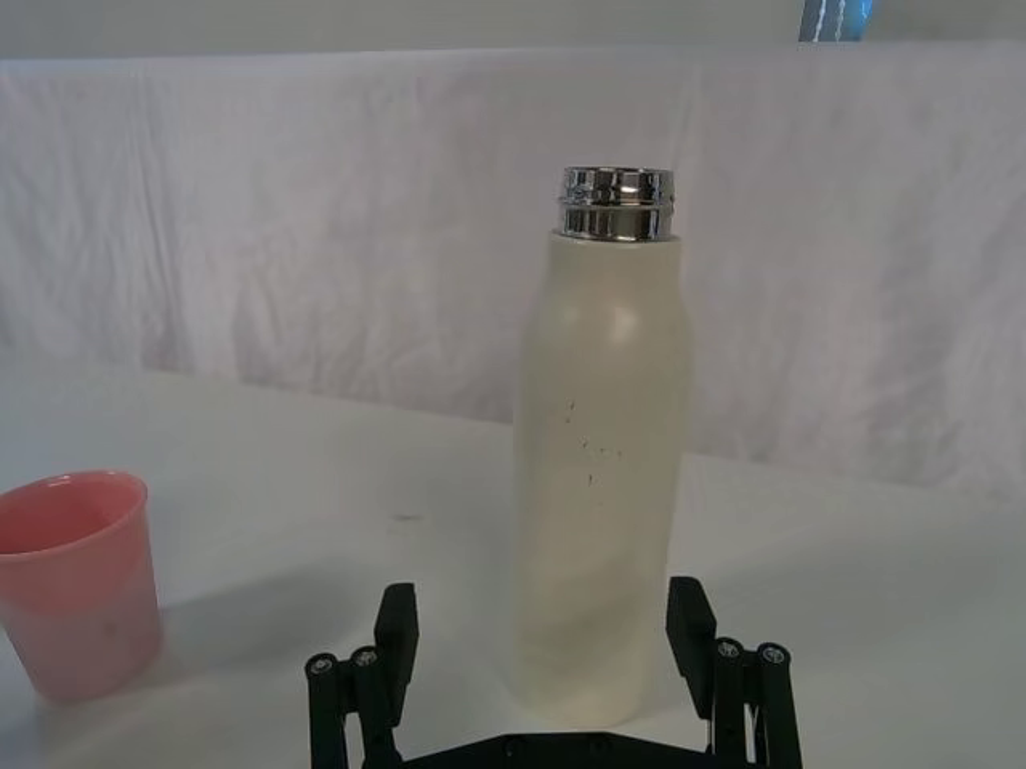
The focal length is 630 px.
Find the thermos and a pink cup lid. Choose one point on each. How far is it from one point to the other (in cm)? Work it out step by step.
Thermos: at (601, 471), depth: about 21.7 cm
Pink cup lid: at (72, 582), depth: about 25.3 cm
Gap in the image plane: about 21.5 cm
Depth gap = 25.3 - 21.7 = 3.6 cm
Straight-line distance = sqrt(gap in the image plane^2 + depth gap^2) = sqrt(21.5^2 + 3.6^2) = 21.8 cm
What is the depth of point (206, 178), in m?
0.646
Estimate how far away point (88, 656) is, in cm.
26.9
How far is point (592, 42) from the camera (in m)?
0.709
